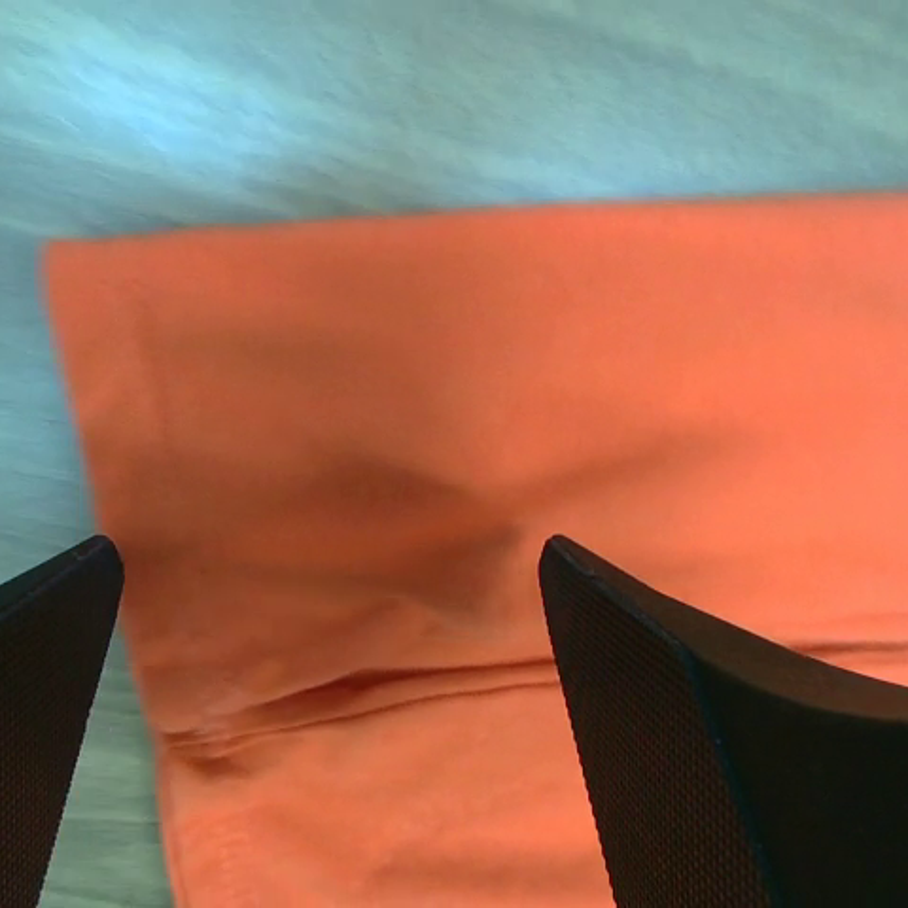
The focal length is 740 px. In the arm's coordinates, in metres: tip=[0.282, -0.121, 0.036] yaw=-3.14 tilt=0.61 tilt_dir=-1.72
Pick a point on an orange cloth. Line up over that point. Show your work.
Orange cloth: at (345, 420)
Where the gripper would land: (320, 527)
Offset right in the image ≈ 0.006 m
Offset up in the image ≈ 0.024 m
Image right, in the arm's axes = (cos(yaw), sin(yaw)) = (cos(-3.14), sin(-3.14)) = (-1.000, -0.002)
Image up, in the arm's axes = (-sin(yaw), cos(yaw)) = (0.002, -1.000)
Move = offset right × image right + offset up × image up = 0.006 × (-1.000, -0.002) + 0.024 × (0.002, -1.000) = (-0.006, -0.024) m
New position = tip + move = (0.282, -0.121) + (-0.006, -0.024) = (0.276, -0.145) m
Length of the move = √((-0.006)² + (-0.024)²) = 0.025 m
Lined up before the move (within 0.02 m)? 0.025 ≥ 0.02, so no
